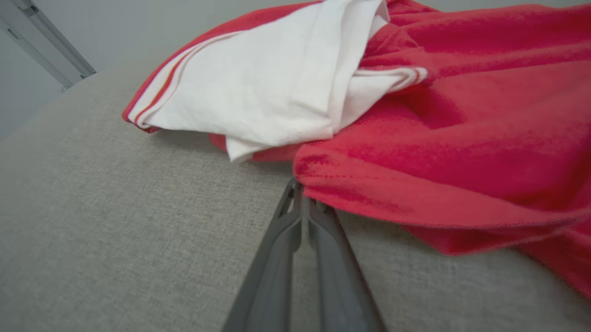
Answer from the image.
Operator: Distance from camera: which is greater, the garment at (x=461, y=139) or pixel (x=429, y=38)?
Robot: pixel (x=429, y=38)
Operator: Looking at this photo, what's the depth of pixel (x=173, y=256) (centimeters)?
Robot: 11.5 centimeters
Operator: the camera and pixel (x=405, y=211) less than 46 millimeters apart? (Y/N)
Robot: N
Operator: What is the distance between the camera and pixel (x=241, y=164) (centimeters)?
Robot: 14.2 centimeters
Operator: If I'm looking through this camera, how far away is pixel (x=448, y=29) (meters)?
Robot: 0.141 meters
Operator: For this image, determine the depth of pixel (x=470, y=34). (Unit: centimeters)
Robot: 14.1 centimeters
